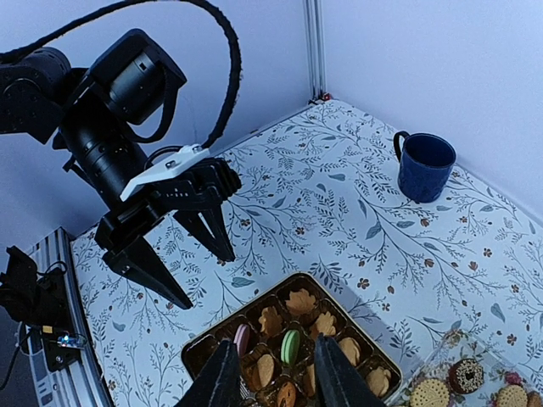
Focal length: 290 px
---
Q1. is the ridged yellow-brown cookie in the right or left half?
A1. Right.

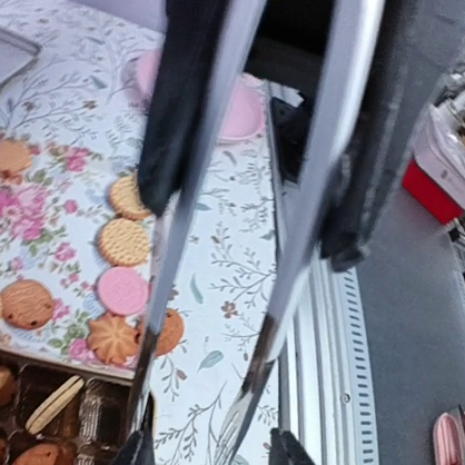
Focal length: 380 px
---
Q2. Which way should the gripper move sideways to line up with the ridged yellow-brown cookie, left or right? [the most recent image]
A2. Left.

